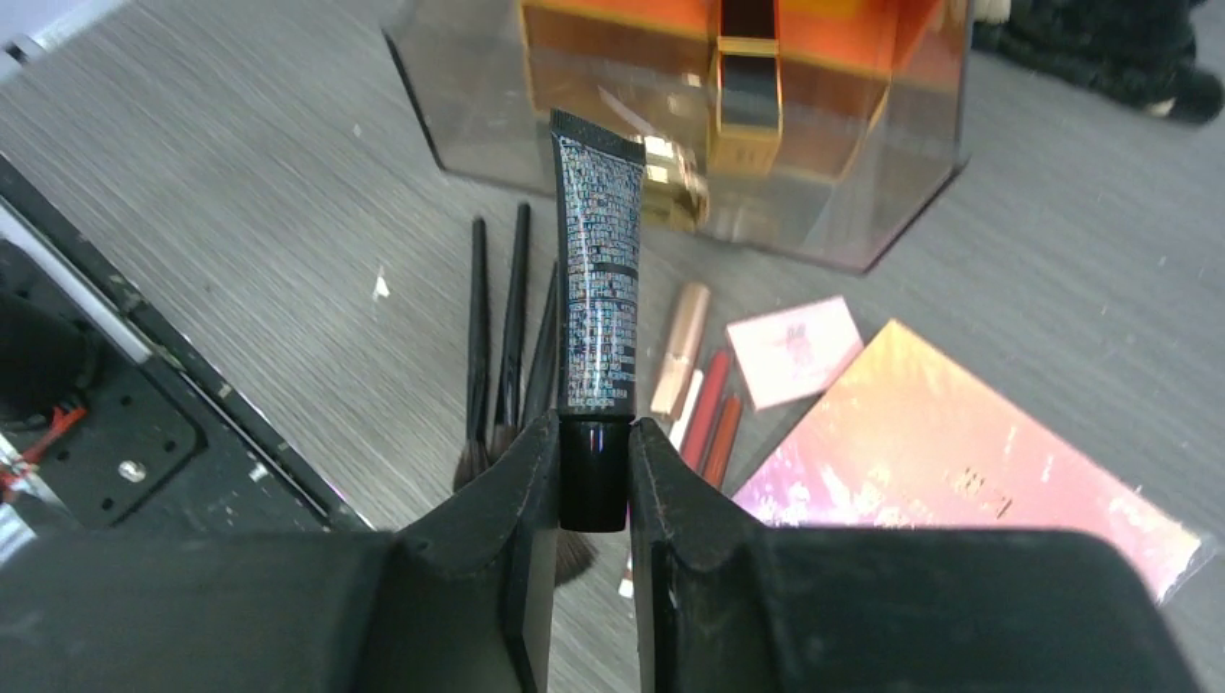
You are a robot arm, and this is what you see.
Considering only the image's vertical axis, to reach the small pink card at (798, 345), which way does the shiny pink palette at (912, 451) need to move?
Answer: up
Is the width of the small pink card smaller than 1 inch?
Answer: no
